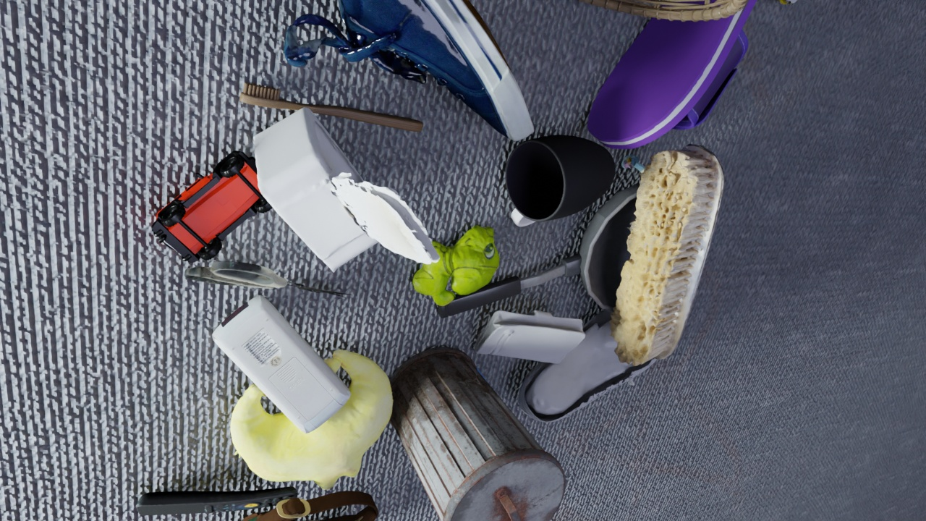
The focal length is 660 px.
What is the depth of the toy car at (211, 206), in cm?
54.2
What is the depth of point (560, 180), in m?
0.661
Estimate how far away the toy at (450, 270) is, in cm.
70.5
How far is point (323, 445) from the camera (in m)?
0.658
